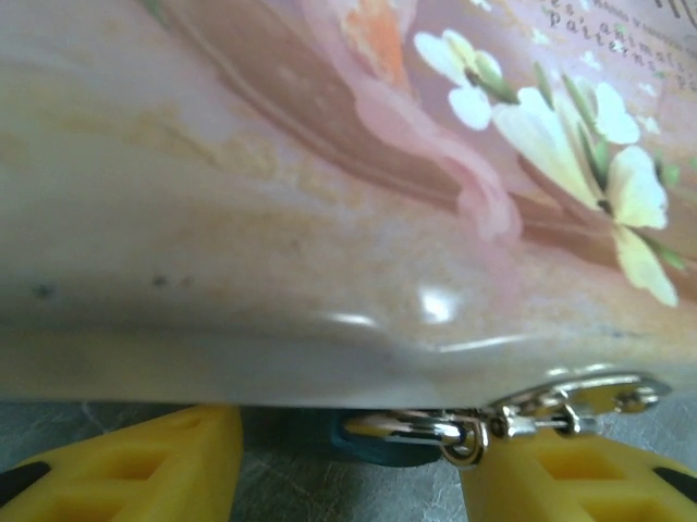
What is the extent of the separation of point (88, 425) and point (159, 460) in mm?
28

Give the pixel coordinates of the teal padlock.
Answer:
[383, 448]

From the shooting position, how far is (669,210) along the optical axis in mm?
52

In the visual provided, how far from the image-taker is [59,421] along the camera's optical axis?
0.282ft

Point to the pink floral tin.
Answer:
(327, 185)

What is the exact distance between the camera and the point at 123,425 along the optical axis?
90mm

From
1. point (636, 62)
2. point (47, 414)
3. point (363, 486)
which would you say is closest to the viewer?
point (636, 62)

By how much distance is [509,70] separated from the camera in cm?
4.8

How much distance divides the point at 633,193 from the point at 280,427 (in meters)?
0.088

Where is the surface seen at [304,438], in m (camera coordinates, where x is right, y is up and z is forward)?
(-0.010, -0.044, 0.106)

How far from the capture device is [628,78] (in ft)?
0.199

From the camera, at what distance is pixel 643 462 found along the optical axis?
0.064 meters

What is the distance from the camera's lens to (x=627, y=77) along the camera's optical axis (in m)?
0.061

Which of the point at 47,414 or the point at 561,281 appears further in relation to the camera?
the point at 47,414

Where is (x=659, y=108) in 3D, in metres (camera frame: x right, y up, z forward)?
(0.046, 0.022, 0.061)

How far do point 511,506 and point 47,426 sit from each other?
0.087 meters

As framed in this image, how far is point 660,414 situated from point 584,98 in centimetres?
17.1

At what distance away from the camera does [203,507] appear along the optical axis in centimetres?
7.1
